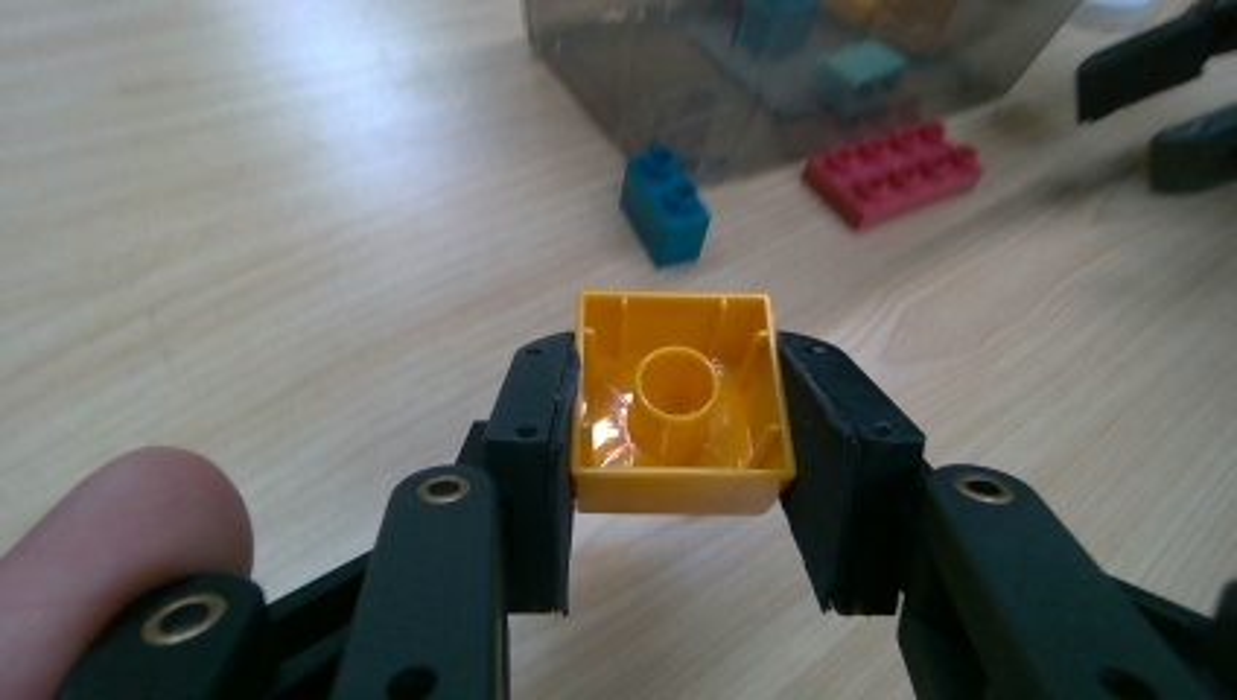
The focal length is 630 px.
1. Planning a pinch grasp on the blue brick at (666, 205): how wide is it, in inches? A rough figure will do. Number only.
1
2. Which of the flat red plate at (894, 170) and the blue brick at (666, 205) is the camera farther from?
flat red plate
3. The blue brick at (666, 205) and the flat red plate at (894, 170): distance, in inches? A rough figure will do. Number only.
4
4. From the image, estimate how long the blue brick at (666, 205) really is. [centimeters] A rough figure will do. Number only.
4
